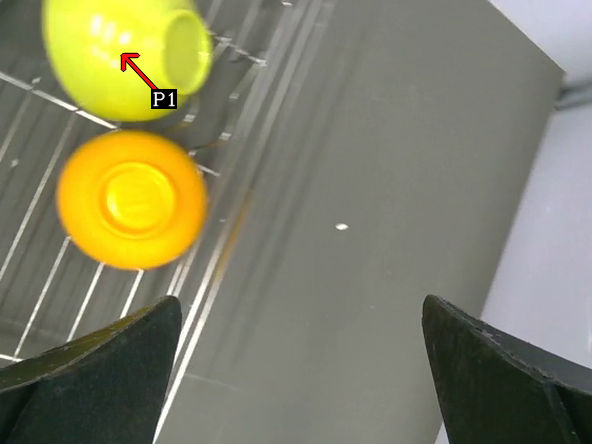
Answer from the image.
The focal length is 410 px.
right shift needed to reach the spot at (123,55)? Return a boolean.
False
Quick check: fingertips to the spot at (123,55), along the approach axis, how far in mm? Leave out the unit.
168
